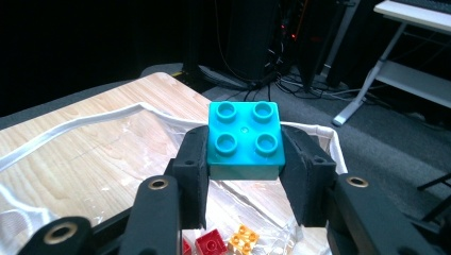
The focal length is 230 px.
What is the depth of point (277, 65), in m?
1.87
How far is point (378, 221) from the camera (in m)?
0.05
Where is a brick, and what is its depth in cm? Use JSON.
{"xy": [245, 139], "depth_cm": 9.7}
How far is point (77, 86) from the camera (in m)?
1.35
